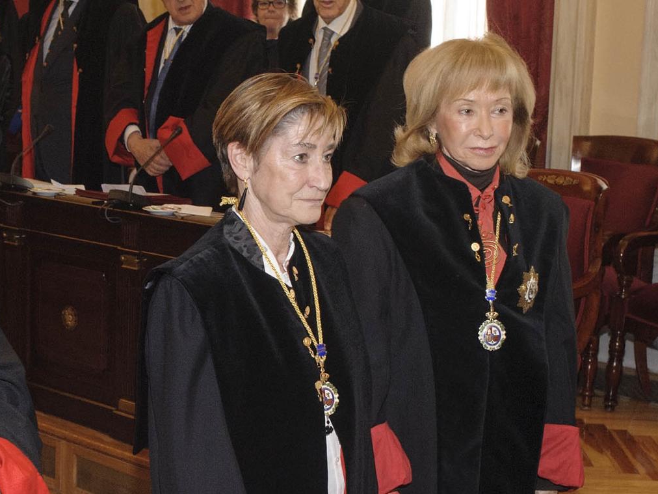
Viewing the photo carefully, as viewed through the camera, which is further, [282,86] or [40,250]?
[40,250]

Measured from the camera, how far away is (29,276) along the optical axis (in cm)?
422

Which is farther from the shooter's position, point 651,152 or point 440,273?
point 651,152

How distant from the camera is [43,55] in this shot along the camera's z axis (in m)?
5.47

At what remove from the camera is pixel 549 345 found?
2.32 meters

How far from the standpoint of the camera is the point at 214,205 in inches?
184

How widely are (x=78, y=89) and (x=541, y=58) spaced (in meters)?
2.82

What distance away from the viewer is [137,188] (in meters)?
3.96

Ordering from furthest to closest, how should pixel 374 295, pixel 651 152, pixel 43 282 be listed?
1. pixel 651 152
2. pixel 43 282
3. pixel 374 295

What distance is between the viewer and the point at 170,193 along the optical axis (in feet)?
15.9

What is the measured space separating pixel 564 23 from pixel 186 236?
328 centimetres

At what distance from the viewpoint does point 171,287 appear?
5.69 feet

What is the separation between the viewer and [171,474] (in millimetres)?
1717

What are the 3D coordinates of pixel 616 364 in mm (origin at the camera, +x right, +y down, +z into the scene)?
(1493, 611, 4973)

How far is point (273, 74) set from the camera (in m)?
1.87

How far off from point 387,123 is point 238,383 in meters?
2.88

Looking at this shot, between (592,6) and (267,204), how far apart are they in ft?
15.0

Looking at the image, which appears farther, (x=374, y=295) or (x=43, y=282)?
(x=43, y=282)

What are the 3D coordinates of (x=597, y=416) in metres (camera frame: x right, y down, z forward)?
(1.38, 0.87, 4.92)

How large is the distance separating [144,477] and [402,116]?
2.00 meters

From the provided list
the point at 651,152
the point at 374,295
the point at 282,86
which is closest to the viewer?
the point at 282,86

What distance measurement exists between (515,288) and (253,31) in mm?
2833

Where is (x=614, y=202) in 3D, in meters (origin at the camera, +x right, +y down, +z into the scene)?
(1.57, -0.24, 5.28)
